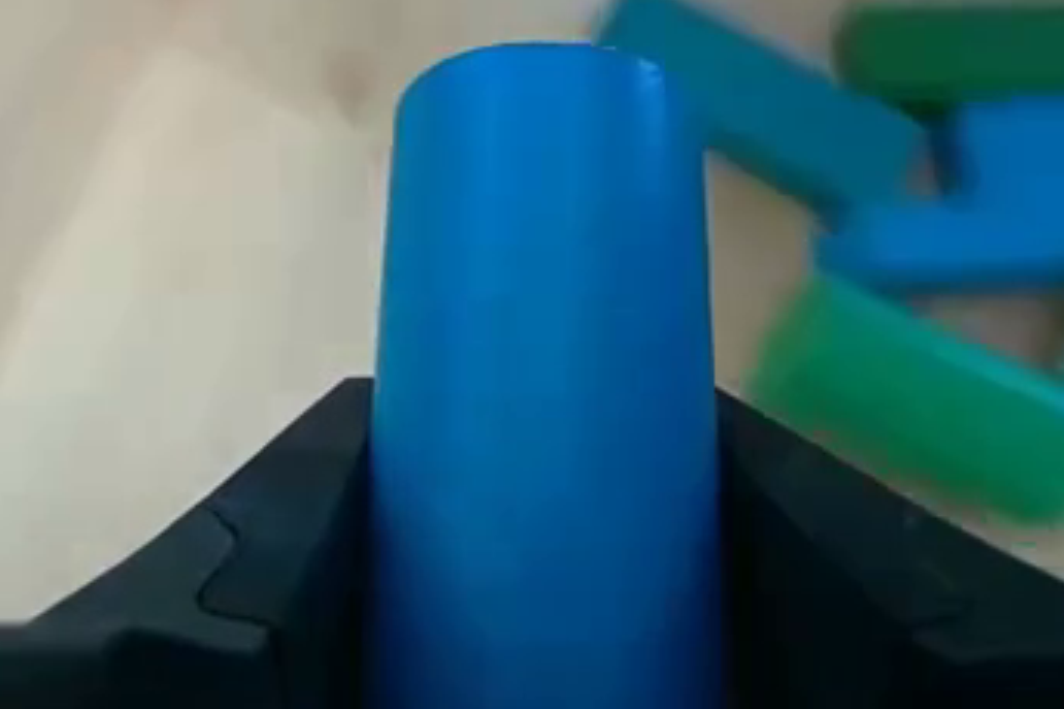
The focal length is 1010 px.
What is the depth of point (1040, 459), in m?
0.185
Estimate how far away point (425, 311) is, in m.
0.088
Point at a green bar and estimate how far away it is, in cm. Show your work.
Pixel: (951, 416)
Endpoints: (907, 474), (967, 341)
Span in pixels = √((967 − 907)² + (474 − 341)²) = 146 px
Actual span ≈ 2.8 cm
Depth = focal length × actual span ÷ span in pixels = 1010 × 2.8 ÷ 146 = 19.4 cm
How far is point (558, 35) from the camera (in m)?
0.230
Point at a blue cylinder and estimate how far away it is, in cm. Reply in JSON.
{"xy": [545, 701], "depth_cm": 7.4}
